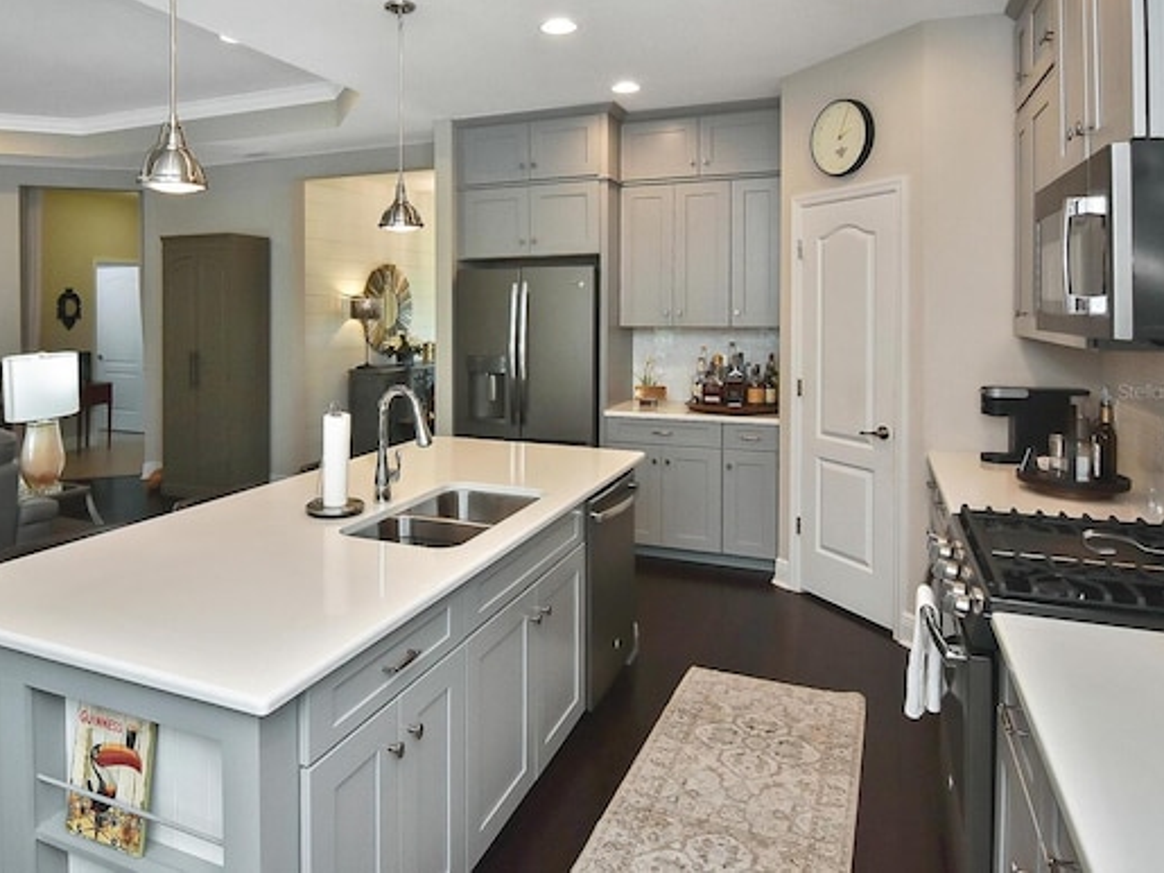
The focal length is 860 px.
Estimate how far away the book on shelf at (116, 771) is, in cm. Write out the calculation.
Opposite edges: (116, 712), (104, 846)
Real size ≈ 24.5 cm
Size in pixels = sqrt((116 - 104)^2 + (846 - 712)^2) = 135 px
Depth = focal length * real size / size in pixels = 860 * 24.5 / 135 = 156.1 cm
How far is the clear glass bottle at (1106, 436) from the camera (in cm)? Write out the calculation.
Opposite edges: (1104, 390), (1105, 481)
Real size ≈ 29.0 cm
Size in pixels = sqrt((1105 - 1104)^2 + (481 - 390)^2) = 91 px
Depth = focal length * real size / size in pixels = 860 * 29.0 / 91 = 274.1 cm
